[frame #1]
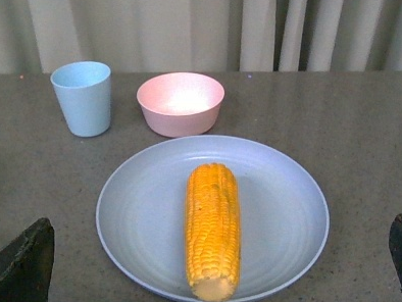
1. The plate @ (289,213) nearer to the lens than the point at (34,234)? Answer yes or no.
No.
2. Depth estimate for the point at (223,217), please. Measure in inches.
About 13.6 in.
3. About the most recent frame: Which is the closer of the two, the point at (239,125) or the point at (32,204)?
The point at (32,204).
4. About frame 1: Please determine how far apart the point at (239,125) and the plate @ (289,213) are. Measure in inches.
About 7.3 in.
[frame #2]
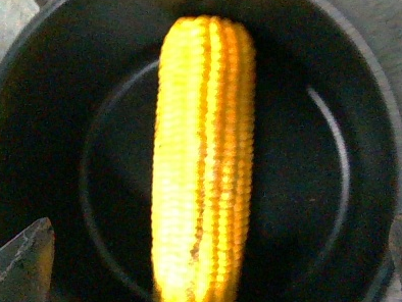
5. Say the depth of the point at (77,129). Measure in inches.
About 9.0 in.
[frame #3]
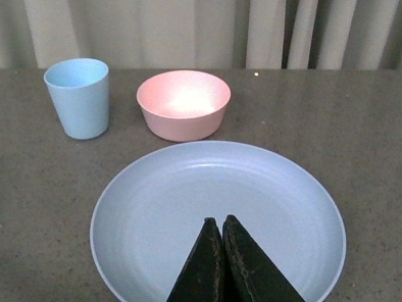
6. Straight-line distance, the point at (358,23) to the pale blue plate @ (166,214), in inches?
About 18.0 in.
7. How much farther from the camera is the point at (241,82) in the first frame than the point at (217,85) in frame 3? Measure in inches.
5.7 in.
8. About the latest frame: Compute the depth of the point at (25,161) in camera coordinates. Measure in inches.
About 18.8 in.
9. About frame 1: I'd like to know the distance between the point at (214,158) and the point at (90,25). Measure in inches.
About 14.1 in.
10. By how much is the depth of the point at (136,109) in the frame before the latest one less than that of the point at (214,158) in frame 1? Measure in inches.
10.0 in.
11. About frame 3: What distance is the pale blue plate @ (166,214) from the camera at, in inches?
About 15.8 in.
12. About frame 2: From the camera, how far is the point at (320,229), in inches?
About 8.0 in.
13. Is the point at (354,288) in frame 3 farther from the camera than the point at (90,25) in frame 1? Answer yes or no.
No.
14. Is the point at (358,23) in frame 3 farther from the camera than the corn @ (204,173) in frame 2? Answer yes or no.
Yes.
